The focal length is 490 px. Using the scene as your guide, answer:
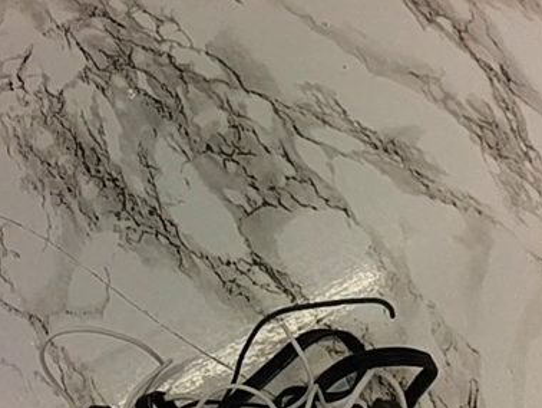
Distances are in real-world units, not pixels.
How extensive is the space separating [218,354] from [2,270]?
4.43 inches

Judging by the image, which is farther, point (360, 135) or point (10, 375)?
point (360, 135)

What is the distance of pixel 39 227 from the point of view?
8.89 inches

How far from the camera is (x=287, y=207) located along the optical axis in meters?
0.243

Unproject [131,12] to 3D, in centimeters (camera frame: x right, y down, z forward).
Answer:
(-8.5, -11.8, 28.1)

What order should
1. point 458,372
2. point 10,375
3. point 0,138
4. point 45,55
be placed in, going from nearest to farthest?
point 10,375 → point 458,372 → point 0,138 → point 45,55

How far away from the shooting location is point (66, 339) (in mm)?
208

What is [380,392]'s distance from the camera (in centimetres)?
21.3

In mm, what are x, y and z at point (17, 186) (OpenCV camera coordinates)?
(-130, -8, 233)

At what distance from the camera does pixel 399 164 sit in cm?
25.8

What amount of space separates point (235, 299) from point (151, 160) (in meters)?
0.082

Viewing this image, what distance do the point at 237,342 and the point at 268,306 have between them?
2.2 cm

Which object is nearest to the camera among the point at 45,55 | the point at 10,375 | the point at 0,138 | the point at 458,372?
the point at 10,375

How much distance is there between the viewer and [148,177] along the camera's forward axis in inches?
9.51

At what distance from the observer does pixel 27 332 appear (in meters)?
0.207

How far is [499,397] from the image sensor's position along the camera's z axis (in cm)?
21.7

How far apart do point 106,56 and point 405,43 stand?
7.13 inches

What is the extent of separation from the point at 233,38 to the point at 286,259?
135mm

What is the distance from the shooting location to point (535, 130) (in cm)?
27.8

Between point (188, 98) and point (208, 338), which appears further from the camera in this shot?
point (188, 98)

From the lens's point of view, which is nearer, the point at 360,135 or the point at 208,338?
the point at 208,338

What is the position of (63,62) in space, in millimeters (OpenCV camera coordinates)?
(-120, -82, 263)
